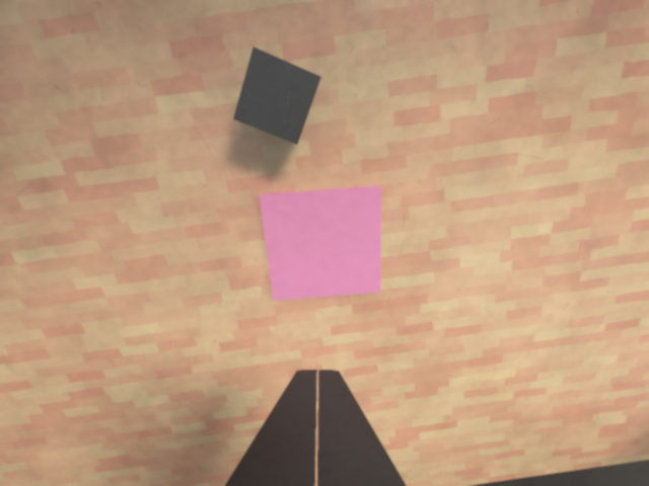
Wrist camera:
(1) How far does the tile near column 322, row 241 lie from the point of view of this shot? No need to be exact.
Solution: About 278 millimetres
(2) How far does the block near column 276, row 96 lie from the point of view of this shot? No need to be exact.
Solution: About 200 millimetres
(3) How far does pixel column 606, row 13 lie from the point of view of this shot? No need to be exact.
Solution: About 230 millimetres
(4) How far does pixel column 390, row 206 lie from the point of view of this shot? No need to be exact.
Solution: About 274 millimetres
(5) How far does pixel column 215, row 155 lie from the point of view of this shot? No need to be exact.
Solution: About 251 millimetres
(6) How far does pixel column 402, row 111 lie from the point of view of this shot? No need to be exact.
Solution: About 247 millimetres
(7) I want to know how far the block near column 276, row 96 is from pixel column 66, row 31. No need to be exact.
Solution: About 149 millimetres
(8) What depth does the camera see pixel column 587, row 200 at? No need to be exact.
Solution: About 281 millimetres
